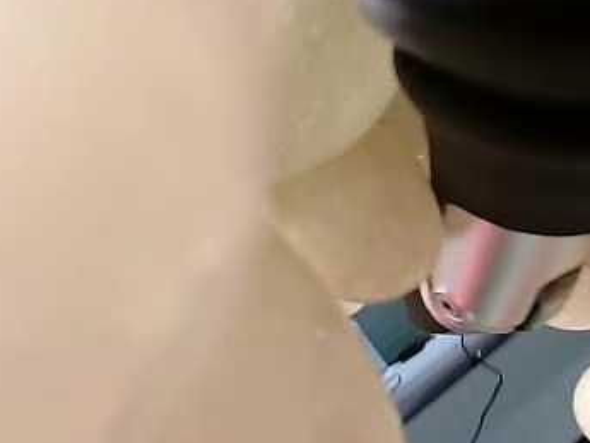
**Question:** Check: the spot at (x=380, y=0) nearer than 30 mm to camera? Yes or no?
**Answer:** no

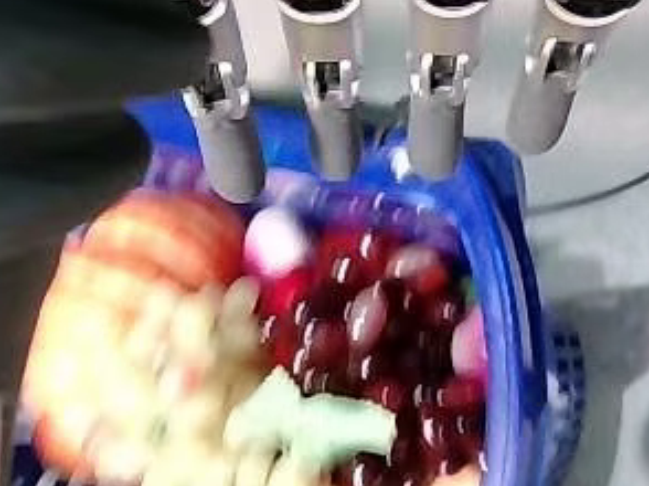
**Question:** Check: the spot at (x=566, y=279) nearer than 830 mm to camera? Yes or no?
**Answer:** yes

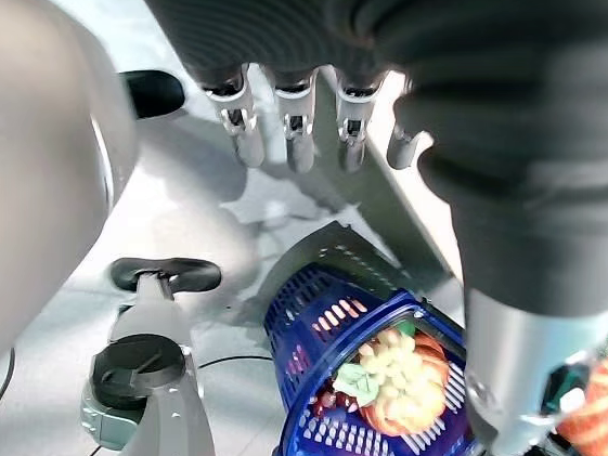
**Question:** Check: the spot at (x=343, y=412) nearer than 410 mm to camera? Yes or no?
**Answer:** no

